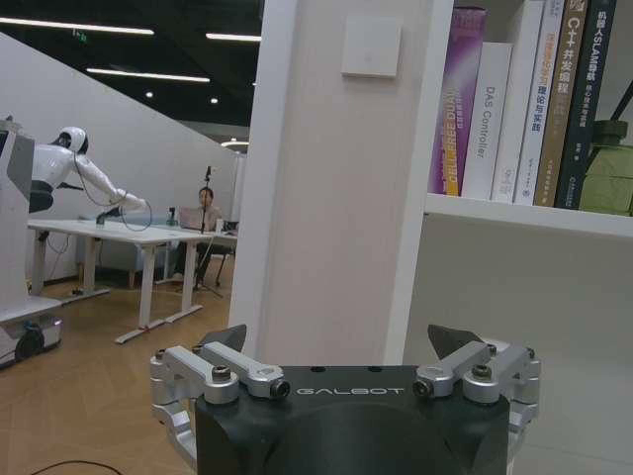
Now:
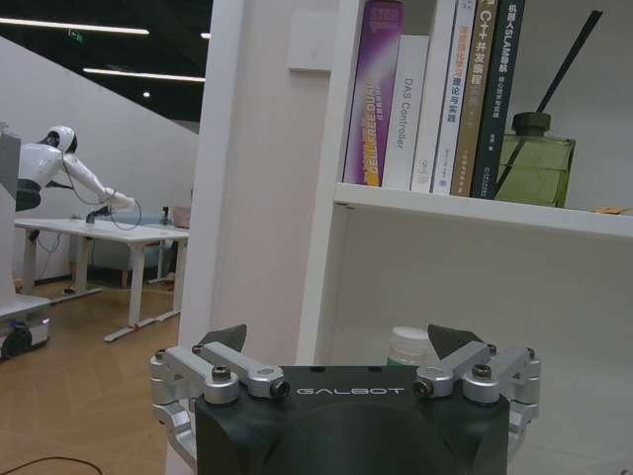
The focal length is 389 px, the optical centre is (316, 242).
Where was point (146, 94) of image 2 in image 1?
[149, 94]
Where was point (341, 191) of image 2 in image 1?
[431, 202]
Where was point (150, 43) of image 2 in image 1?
[154, 43]
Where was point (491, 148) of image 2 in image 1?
[576, 158]
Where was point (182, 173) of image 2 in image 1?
[187, 174]
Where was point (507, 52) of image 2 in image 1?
[596, 60]
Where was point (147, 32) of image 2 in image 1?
[152, 32]
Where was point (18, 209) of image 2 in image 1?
[31, 210]
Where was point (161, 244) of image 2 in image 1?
[167, 245]
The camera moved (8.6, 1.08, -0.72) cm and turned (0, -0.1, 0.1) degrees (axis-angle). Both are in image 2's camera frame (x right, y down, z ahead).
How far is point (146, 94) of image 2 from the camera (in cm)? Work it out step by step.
Match in image 1: (149, 94)
Lens distortion: small
Without the rotation = (149, 94) rotated by (0, 0.1, -0.1) degrees = (150, 94)
Shift in x = 150 - 146 = 4 px, too small to triangulate
Estimated depth ~ 615.1 cm
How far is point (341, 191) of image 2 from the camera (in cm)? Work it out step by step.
Match in image 1: (431, 202)
Lens distortion: small
Without the rotation = (431, 202) rotated by (0, 0.1, -0.1) degrees = (432, 202)
Shift in x = 432 - 341 = 91 px
Pixels from centre = 432 - 316 = 116 px
Depth = (focal length * move right - pixels from centre * move ahead) / shift = (389 * 8.6 - 116 * (-0.72)) / 91 = (3345.4 - (-83.52)) / 91 = 3428.92 / 91 = 37.7 cm
